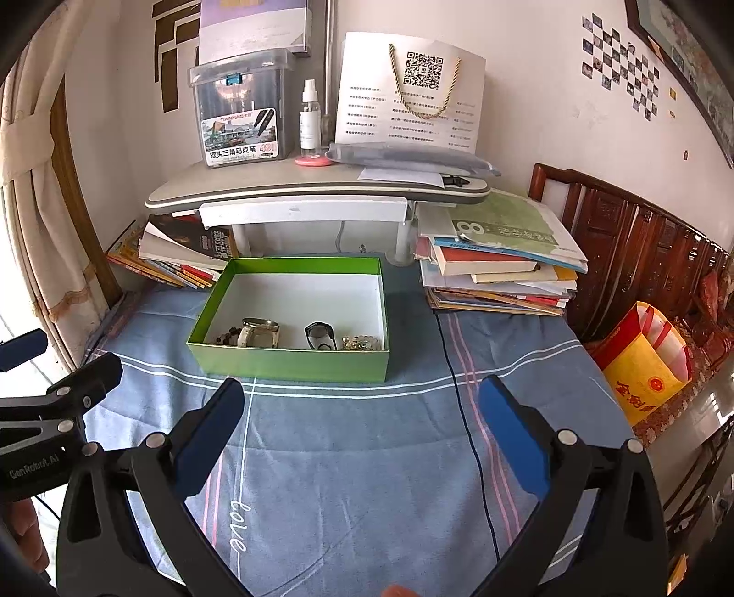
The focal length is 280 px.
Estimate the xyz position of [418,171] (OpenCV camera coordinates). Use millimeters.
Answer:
(69, -161, 327)

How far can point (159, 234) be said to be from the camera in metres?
0.403

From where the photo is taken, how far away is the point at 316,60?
1.218ft

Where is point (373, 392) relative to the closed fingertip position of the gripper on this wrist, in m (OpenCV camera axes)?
(0.013, 0.093, 0.246)

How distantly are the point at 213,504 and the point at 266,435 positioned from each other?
12.1cm

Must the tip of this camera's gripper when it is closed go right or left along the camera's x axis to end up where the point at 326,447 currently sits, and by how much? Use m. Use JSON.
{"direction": "left", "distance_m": 0.047}

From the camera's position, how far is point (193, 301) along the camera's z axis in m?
0.487

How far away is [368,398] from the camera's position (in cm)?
36.8

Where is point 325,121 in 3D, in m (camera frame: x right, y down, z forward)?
(-0.061, -0.282, 0.384)

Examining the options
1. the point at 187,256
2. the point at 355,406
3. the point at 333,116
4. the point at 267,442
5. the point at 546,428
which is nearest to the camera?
the point at 546,428

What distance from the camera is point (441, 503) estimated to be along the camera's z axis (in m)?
0.255

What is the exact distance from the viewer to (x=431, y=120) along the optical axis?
1.243 feet

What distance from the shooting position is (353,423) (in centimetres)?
33.8

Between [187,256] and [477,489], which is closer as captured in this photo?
[477,489]

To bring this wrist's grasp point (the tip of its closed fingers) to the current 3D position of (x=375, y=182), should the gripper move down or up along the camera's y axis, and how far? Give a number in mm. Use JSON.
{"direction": "up", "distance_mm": 168}

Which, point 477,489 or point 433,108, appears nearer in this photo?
point 477,489

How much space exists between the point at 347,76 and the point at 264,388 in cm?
48.0

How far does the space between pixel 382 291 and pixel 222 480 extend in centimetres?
35.2

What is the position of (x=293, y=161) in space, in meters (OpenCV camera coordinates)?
(-0.103, -0.202, 0.373)

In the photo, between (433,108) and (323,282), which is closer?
(433,108)

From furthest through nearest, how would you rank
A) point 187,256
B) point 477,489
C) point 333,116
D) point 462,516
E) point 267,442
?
1. point 187,256
2. point 333,116
3. point 267,442
4. point 477,489
5. point 462,516

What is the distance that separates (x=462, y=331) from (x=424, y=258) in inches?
5.43

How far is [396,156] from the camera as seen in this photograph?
0.327 m

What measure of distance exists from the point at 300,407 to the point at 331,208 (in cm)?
25.5

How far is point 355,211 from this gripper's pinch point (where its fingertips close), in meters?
0.217

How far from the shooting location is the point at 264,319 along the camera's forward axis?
1.451 ft

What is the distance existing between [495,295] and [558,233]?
0.173 meters
